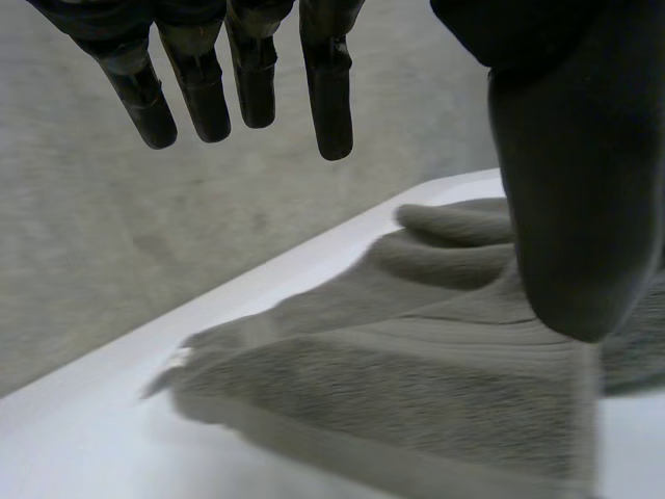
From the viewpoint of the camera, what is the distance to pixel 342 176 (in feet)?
2.72

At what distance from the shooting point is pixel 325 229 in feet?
2.63

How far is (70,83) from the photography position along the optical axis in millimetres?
543

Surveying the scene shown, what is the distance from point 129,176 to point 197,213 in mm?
112

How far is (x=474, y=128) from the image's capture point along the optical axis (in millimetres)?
1103

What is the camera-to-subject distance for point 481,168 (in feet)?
3.70

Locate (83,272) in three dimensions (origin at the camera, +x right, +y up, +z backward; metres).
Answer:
(-0.342, -0.027, -0.554)

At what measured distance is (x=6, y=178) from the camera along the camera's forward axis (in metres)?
0.50

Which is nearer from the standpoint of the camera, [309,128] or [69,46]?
[69,46]

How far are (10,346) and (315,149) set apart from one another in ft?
1.84

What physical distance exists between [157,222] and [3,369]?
26.3 cm

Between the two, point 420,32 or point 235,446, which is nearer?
point 235,446

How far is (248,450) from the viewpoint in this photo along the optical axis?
275mm

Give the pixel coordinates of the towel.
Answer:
[416, 352]

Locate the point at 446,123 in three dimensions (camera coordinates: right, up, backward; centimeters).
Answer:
(28.6, 32.9, -103.0)

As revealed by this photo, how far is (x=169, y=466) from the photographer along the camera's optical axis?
0.932 feet

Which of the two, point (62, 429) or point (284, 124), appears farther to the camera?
point (284, 124)

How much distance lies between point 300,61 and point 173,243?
416 mm
